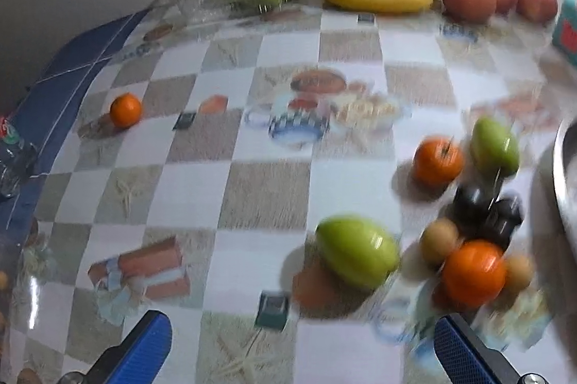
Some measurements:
To bring the big green fruit @ (353,244) to the small orange @ (127,109), is the motion to the right or to the left in the image? Answer: Left
depth check: moving the big green fruit @ (353,244) to the small orange @ (127,109), does it go closer to the camera or farther from it? Answer: Farther
To get the big green fruit @ (353,244) to the small orange @ (127,109), which way does it have to go in the frame: down or up? Answer: Up
Can you confirm whether the big green fruit @ (353,244) is narrower than 0.032 meters? True or false? Answer: False
